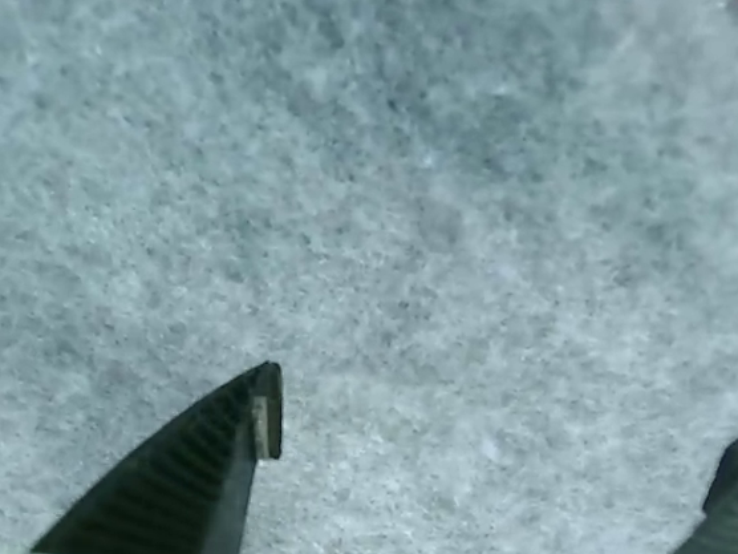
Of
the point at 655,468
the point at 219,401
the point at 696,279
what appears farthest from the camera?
the point at 655,468

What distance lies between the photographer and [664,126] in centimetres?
12.0

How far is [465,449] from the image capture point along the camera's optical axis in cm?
16.2

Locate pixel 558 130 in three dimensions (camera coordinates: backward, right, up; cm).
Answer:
(-12.0, 3.7, 2.9)

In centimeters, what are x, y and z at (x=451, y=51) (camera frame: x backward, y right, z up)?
(-11.4, 1.5, 4.2)

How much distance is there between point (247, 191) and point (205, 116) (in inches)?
0.69

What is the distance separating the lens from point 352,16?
0.11 meters

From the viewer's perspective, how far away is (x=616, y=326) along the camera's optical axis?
5.60 inches

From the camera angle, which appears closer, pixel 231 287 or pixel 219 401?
pixel 219 401

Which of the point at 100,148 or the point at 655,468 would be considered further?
the point at 655,468

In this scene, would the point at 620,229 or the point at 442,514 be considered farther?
the point at 442,514

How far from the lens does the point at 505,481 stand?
6.63 inches

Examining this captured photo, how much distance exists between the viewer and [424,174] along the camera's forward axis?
0.411 ft

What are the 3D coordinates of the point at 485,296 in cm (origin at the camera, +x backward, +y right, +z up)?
(-13.9, 2.6, -0.5)

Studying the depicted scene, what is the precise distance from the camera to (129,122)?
12.2 centimetres

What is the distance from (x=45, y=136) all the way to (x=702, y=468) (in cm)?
18.1

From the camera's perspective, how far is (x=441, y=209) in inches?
5.06

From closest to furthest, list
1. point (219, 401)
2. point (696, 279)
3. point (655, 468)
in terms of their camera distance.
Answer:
point (219, 401), point (696, 279), point (655, 468)

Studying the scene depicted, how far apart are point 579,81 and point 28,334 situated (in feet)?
0.45

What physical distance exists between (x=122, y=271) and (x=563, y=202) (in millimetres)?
99

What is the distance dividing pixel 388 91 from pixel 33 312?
9.8cm

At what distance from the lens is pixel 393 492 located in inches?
6.68

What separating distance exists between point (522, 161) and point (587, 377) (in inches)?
2.34
